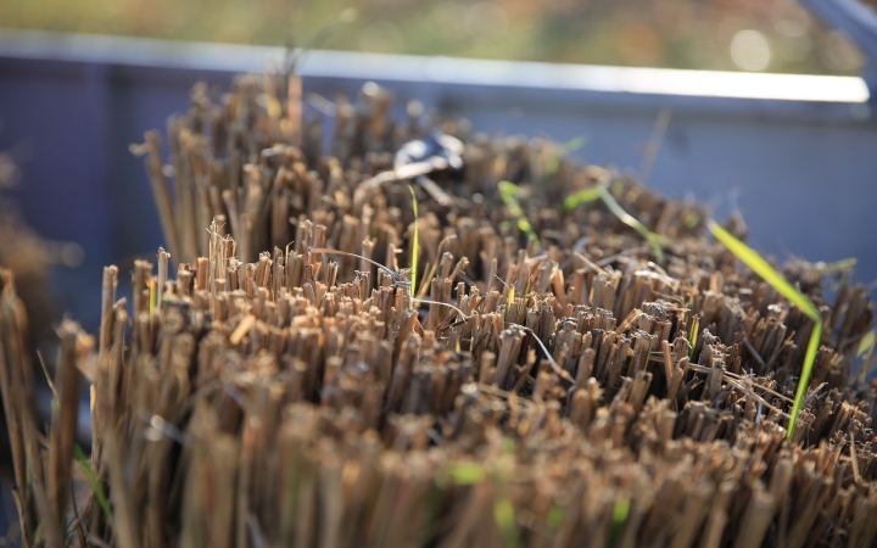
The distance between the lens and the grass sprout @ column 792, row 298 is 55.9 cm.
